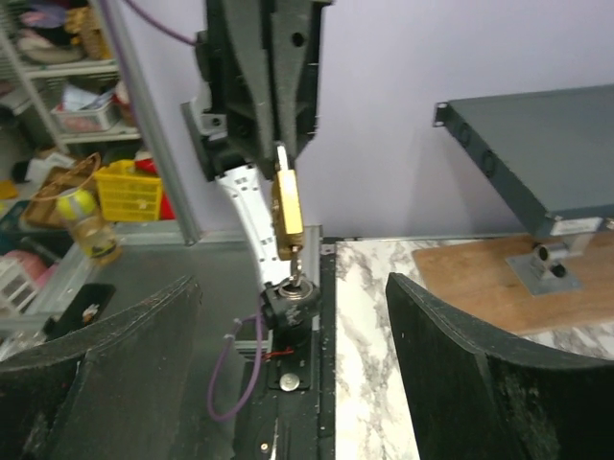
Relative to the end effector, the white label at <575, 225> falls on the right.
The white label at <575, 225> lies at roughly 0.41 meters from the camera.
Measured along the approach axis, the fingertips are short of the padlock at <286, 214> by 0.03 meters.
